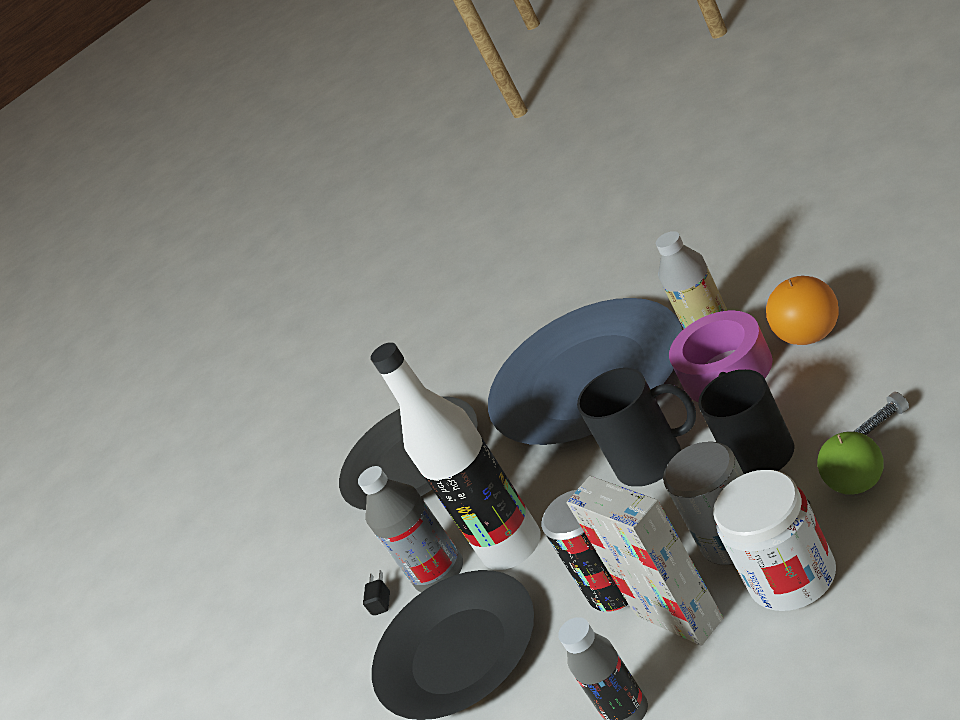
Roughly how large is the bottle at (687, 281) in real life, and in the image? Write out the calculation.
Physical size ~ 11.2 cm
Edges: (665, 233), (703, 316)
Size in the image = sqrt((703 - 665)**2 + (316 - 233)**2) = 91 px
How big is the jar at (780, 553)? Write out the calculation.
Physical size ~ 13.3 cm
Edges: (742, 475), (806, 604)
Size in the image = sqrt((806 - 742)**2 + (604 - 475)**2) = 144 px
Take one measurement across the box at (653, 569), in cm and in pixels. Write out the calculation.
Physical size ~ 19.2 cm
Edges: (597, 478), (700, 645)
Size in the image = sqrt((700 - 597)**2 + (645 - 478)**2) = 196 px
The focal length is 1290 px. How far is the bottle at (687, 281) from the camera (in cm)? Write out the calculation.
Distance = focal length * physical size / size in the image = 1290 * 11.2 / 91 = 158.8 cm
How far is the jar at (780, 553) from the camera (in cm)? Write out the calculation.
Distance = focal length * physical size / size in the image = 1290 * 13.3 / 144 = 119.1 cm
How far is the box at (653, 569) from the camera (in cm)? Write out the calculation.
Distance = focal length * physical size / size in the image = 1290 * 19.2 / 196 = 126.4 cm
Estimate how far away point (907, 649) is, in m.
1.130
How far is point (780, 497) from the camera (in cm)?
117.7
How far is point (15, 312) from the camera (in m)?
2.786
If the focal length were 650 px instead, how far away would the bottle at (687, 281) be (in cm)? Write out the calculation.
Distance = focal length * physical size / size in the image = 650 * 11.2 / 91 = 80.0 cm
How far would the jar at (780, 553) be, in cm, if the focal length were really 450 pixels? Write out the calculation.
Distance = focal length * physical size / size in the image = 450 * 13.3 / 144 = 41.6 cm
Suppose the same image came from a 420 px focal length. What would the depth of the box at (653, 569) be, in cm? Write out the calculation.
Distance = focal length * physical size / size in the image = 420 * 19.2 / 196 = 41.1 cm
